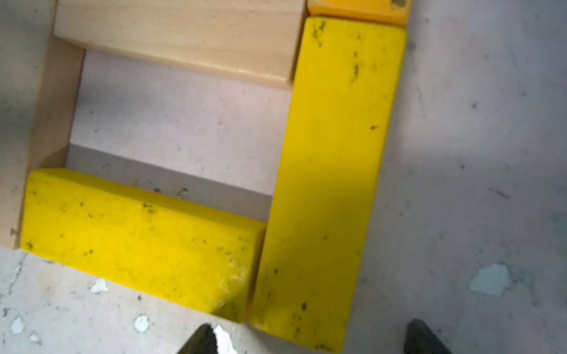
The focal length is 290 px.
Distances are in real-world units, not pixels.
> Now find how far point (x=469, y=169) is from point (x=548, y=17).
4.8 cm.
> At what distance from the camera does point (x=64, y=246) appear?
11.4 cm.
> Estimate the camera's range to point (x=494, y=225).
8.8 cm.
